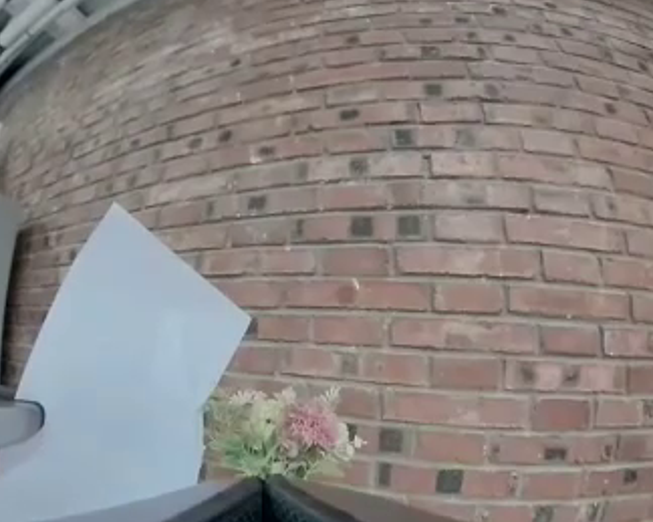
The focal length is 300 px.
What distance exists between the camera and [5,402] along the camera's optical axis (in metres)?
0.115

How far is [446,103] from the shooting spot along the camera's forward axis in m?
0.612

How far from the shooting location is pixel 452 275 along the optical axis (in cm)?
51.5

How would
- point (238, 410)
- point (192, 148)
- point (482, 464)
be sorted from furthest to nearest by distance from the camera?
point (192, 148) → point (482, 464) → point (238, 410)

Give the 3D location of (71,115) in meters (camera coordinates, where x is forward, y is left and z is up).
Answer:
(0.888, 0.912, 0.602)

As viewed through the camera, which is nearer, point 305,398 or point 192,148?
point 305,398

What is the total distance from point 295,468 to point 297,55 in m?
0.861

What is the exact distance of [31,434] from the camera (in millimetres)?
121

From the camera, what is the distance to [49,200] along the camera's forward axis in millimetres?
784

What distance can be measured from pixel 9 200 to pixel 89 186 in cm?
30.2

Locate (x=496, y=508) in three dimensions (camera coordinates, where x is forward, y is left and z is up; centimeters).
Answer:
(38.9, -30.7, -38.7)

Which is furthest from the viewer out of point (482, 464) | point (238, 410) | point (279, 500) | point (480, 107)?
point (480, 107)

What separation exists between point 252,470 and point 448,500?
34.3 cm

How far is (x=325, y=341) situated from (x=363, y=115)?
0.458 m

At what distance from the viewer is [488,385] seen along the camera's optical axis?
455 mm

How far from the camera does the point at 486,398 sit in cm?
45.0

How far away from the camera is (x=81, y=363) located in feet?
0.545

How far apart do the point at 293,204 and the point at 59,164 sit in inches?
35.68

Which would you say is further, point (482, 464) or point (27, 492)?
point (482, 464)

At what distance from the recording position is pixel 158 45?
2.865ft

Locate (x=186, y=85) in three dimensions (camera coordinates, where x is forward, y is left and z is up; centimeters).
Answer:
(76.7, 36.4, 50.7)

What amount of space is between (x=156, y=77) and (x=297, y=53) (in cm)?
45.2

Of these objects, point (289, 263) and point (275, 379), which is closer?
point (275, 379)
